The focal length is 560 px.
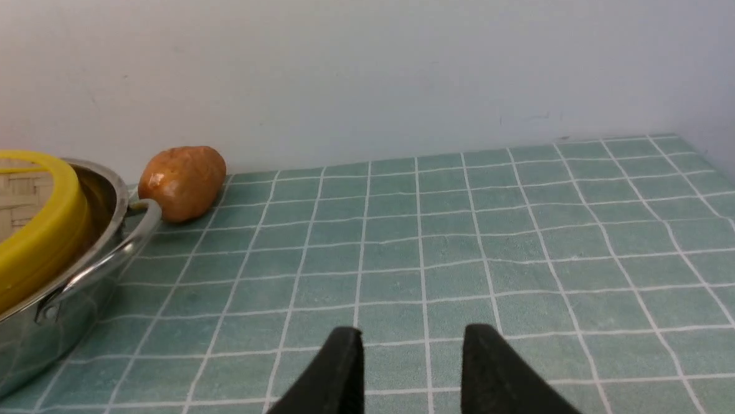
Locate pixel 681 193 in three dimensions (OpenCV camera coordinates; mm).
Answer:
(268, -11, 474)

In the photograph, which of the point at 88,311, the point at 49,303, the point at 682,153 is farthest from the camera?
the point at 682,153

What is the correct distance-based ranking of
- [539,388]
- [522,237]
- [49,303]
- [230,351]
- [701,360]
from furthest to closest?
[522,237] → [230,351] → [49,303] → [701,360] → [539,388]

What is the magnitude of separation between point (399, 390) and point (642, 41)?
15.89 inches

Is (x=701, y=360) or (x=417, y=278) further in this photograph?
(x=417, y=278)

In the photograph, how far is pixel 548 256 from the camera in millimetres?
420

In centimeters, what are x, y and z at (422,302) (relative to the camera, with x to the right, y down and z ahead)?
(3.8, 6.7, 39.3)

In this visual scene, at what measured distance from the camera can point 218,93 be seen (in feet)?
1.882

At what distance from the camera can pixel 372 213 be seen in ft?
1.679

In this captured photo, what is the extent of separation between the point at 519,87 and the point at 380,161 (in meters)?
0.160

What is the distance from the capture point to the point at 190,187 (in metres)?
0.506

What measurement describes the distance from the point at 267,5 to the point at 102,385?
345mm

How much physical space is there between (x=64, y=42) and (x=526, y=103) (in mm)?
448

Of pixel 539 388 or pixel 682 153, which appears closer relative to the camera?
pixel 539 388

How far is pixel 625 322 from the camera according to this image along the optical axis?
350 mm

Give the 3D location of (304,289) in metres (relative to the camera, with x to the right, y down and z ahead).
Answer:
(-0.047, 0.062, 0.426)

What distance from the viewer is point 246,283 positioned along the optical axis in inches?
17.39

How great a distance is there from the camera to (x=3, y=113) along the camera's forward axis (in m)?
0.598

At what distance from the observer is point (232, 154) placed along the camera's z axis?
24.09 inches

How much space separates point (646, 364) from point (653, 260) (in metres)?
0.107

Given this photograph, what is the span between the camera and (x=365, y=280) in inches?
16.72

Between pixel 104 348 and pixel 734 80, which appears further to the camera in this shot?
pixel 734 80

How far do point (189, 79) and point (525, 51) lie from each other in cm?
32.6
